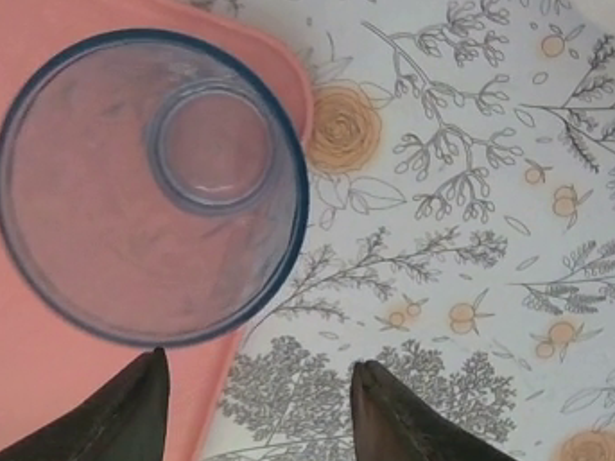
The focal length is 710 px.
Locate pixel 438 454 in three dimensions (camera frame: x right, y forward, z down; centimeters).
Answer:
(1.7, 9.1, 2.9)

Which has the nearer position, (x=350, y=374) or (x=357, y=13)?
(x=357, y=13)

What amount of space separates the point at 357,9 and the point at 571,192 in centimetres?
12.4

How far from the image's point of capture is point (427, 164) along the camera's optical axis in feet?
1.050

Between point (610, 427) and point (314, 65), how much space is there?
0.224 meters

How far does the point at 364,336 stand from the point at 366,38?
0.135m

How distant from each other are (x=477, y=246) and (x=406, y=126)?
0.064 m

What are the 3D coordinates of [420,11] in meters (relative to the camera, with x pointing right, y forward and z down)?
(0.047, 0.306, -0.092)

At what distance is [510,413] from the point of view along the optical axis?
0.344 meters

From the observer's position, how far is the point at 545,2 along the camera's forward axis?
1.001 ft

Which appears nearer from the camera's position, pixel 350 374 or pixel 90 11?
pixel 90 11

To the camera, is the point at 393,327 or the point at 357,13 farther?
the point at 393,327

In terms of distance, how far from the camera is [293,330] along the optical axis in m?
0.338

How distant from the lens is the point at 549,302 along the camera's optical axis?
332 millimetres

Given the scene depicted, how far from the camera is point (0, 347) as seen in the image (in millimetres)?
338

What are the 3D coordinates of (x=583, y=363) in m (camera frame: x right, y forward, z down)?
(0.131, 0.338, 0.063)

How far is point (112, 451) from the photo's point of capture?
0.300 ft

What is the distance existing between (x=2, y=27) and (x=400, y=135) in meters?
0.181

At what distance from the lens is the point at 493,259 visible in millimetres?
328

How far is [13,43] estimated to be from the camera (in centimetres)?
30.8

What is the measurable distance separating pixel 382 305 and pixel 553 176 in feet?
0.312
